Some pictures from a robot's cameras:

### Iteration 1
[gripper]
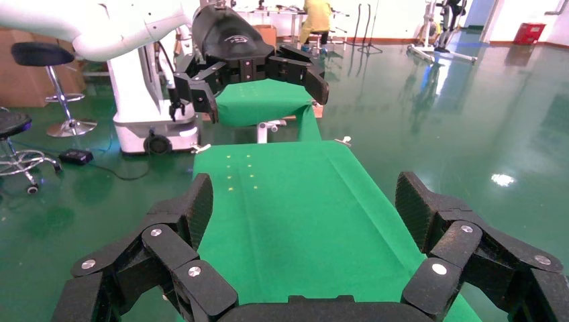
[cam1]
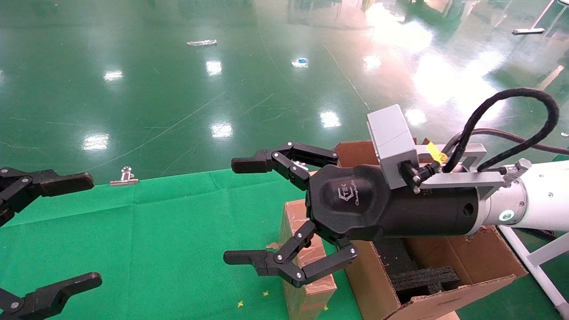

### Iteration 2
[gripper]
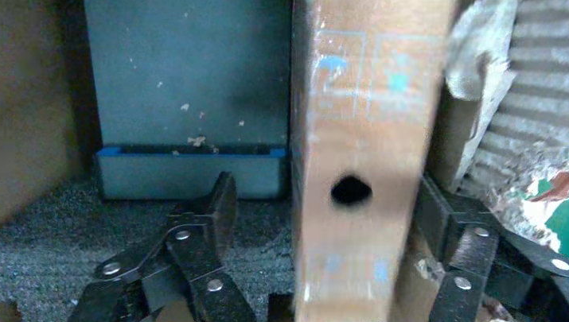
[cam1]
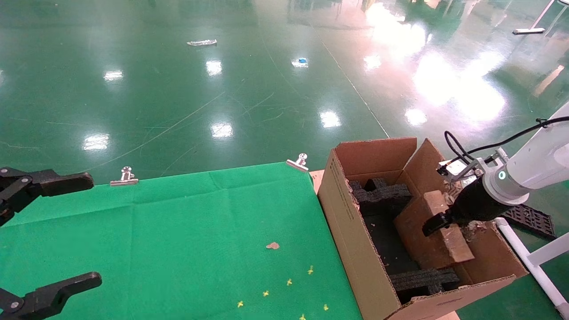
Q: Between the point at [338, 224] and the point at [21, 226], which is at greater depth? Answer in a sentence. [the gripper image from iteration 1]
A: The point at [21, 226] is further.

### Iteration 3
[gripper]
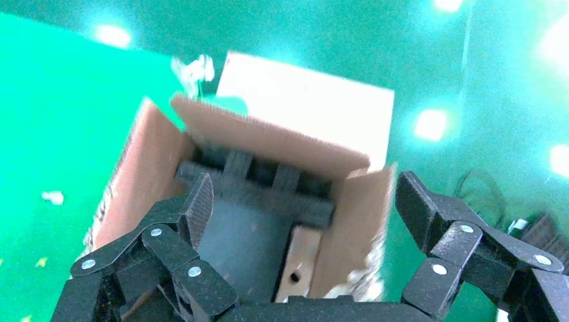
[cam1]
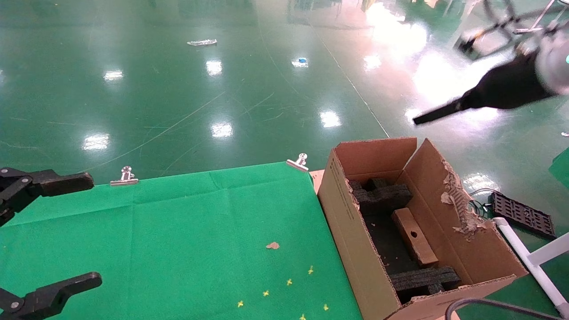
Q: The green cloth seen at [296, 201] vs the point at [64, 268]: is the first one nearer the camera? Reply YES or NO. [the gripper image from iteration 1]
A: YES.
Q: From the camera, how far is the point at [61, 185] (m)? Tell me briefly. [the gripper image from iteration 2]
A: 0.3 m from the camera.
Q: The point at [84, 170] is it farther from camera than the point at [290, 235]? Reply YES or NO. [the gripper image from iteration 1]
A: YES.
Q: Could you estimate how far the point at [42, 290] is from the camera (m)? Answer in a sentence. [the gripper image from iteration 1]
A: Its depth is about 1.2 m.
